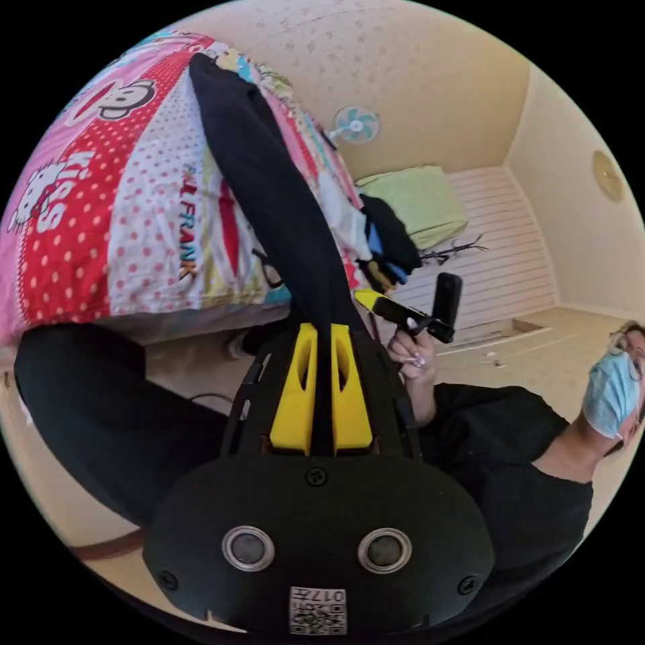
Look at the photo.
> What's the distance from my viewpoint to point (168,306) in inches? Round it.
7 inches
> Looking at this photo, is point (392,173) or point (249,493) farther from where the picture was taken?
point (392,173)
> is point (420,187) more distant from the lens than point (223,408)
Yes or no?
yes
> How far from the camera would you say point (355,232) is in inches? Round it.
25 inches
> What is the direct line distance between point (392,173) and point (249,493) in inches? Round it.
101 inches
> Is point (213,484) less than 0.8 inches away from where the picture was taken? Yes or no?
no
